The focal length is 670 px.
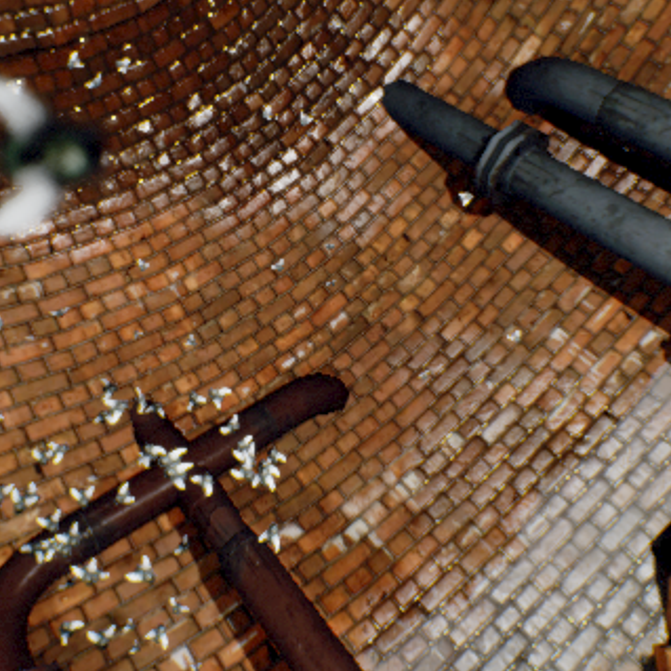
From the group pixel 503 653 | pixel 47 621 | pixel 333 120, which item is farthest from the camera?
pixel 333 120

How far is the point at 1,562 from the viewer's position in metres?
2.94

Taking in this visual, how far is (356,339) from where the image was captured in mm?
3998

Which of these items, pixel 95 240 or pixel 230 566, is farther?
pixel 95 240

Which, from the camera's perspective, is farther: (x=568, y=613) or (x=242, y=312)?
(x=242, y=312)

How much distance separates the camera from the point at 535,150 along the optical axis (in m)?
3.52

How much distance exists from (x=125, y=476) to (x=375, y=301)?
1702mm

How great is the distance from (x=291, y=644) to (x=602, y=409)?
202 centimetres

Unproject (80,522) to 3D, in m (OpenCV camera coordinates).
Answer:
(-1.13, 0.81, 3.02)

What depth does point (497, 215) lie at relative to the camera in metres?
4.13

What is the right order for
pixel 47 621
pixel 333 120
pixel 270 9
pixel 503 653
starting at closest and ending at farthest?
pixel 47 621
pixel 503 653
pixel 270 9
pixel 333 120

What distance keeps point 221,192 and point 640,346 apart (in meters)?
2.46

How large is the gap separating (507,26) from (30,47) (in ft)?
9.01

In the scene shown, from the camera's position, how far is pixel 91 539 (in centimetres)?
302

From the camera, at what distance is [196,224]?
3.72m

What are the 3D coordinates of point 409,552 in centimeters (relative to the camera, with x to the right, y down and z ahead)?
(35, 104, 351)

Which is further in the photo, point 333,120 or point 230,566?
point 333,120

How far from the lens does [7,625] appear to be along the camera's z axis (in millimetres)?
2742

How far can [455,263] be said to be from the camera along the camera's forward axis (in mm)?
4107

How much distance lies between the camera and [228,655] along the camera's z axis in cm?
310

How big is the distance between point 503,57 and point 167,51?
2042 mm

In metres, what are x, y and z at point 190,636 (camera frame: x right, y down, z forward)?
(-0.65, 1.29, 3.10)

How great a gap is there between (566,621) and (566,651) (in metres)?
0.12
